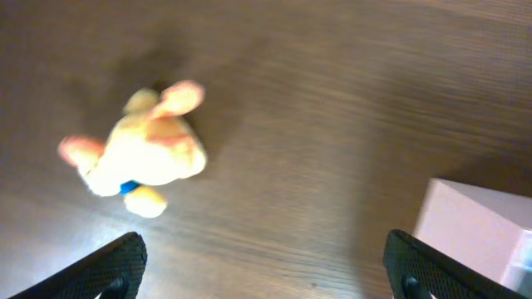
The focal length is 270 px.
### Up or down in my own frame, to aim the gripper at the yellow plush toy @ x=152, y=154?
down

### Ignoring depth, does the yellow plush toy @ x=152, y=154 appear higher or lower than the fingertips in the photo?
higher

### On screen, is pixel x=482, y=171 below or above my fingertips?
above

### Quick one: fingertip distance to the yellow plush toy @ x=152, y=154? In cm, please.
15.3

